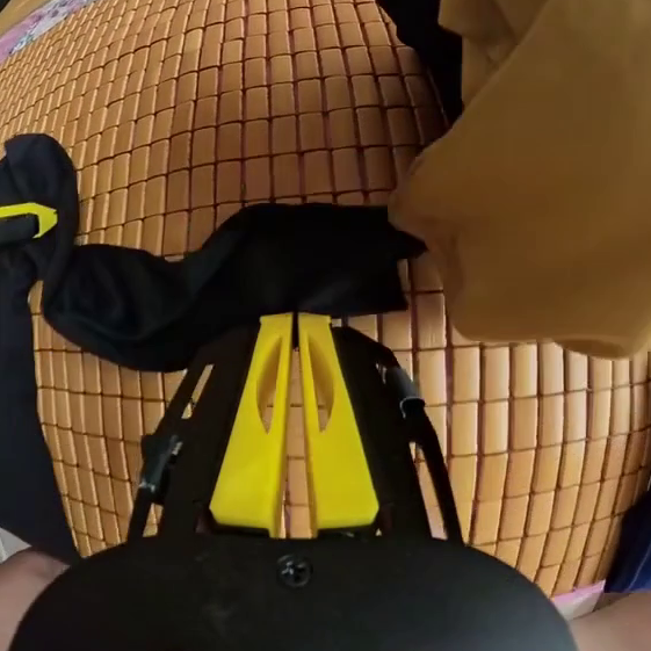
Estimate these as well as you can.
Is the spot at pixel (544, 555) more in the foreground than the spot at pixel (33, 305)?
a. No
b. Yes
Answer:
b
In this photo, does the spot at pixel (79, 80) lie less than 0.1 m from the point the shot was taken from?
a. No
b. Yes
Answer:
a
Not the pixel distance, the real one: how far is the spot at pixel (325, 253) from the spot at pixel (33, 305)?
a. 0.313 m
b. 0.441 m
c. 0.875 m
d. 0.621 m
Answer:
a
The spot at pixel (396, 154) is how far from the camera?
a. 0.122 m
b. 0.064 m
c. 0.234 m
d. 0.445 m
Answer:
c
Please give distance of the spot at pixel (413, 134) from the spot at pixel (550, 359).
a. 0.356 m
b. 0.620 m
c. 0.117 m
d. 0.204 m
Answer:
d
Give the depth of the spot at pixel (550, 359) relative to the camera.
a. 0.132 m
b. 0.216 m
Answer:
b
What is the distance between the camera and the spot at pixel (413, 134)?
a. 0.142 m
b. 0.233 m
c. 0.381 m
d. 0.622 m
Answer:
b
What is the Euclidean distance between the spot at pixel (79, 80) and the spot at pixel (544, 555)?
a. 0.376 m
b. 0.725 m
c. 1.399 m
d. 0.195 m
Answer:
b
